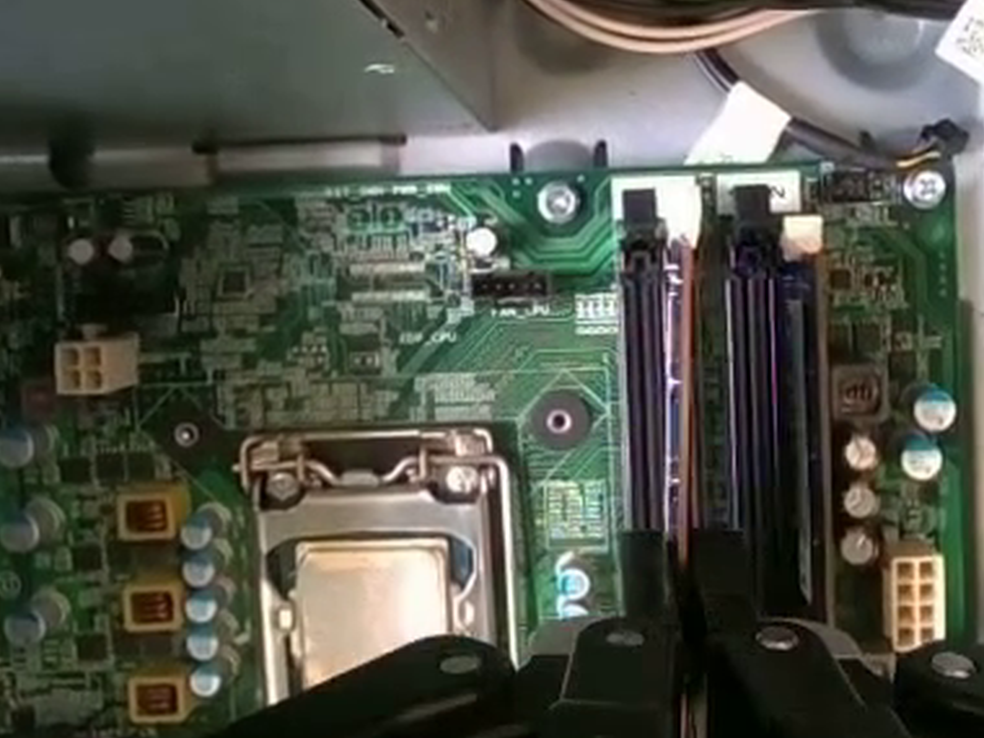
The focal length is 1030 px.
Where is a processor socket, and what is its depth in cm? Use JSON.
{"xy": [384, 526], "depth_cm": 20.1}
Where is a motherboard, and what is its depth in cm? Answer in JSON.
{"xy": [130, 462], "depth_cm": 20.5}
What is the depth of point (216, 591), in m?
0.20
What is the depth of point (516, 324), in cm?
20.4
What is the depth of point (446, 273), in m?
0.20
